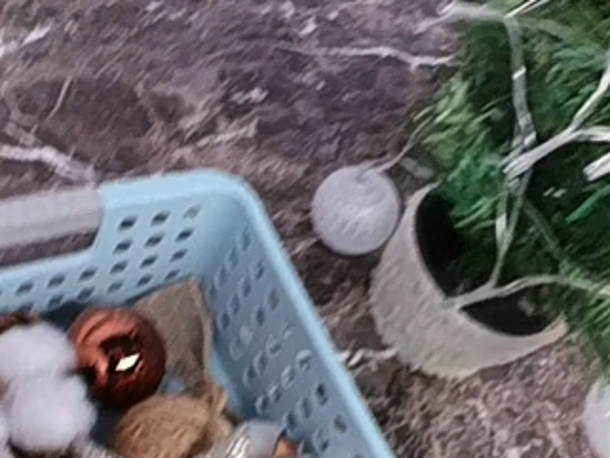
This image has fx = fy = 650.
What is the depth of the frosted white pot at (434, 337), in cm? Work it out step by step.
True span ≈ 9.1 cm
Opposite edges: (386, 246), (502, 364)
Span in the image = sqrt((502 - 386)^2 + (364 - 246)^2) = 165 px
Depth = focal length * true span / span in the image = 650 * 9.1 / 165 = 35.8 cm
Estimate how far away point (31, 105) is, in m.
0.335
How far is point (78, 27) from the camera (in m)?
0.382
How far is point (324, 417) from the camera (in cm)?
25.4
